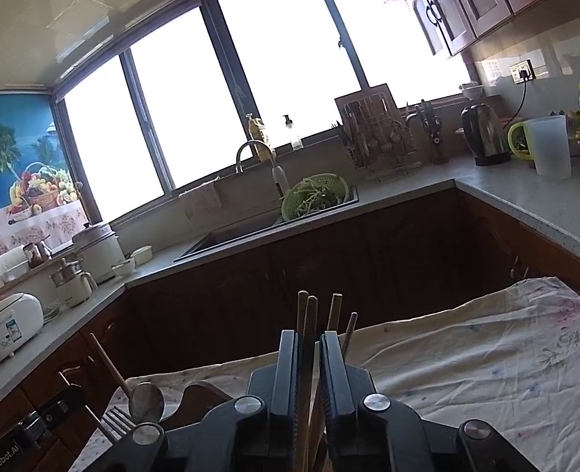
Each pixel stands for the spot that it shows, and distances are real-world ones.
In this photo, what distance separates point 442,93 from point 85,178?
7.919ft

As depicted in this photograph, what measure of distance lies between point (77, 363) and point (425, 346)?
118.3cm

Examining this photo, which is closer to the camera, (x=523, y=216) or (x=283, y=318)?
(x=523, y=216)

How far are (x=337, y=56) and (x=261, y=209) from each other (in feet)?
3.159

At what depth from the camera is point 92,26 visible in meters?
1.494

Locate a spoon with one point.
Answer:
(146, 402)

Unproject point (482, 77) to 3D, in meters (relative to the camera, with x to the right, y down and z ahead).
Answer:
(1.069, -0.914, 1.483)

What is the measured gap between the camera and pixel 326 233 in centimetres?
116.1

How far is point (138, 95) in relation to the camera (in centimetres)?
187.3

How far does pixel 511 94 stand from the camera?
1239 mm

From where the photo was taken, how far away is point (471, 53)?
1401mm

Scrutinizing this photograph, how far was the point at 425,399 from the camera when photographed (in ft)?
1.027

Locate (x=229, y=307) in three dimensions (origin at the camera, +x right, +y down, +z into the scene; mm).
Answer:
(-246, 288, 1310)

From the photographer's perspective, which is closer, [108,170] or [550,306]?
[550,306]

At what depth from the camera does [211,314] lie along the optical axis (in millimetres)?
1335

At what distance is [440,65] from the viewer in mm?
1501

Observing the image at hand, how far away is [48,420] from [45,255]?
1.814 meters

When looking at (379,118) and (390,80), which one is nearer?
(379,118)
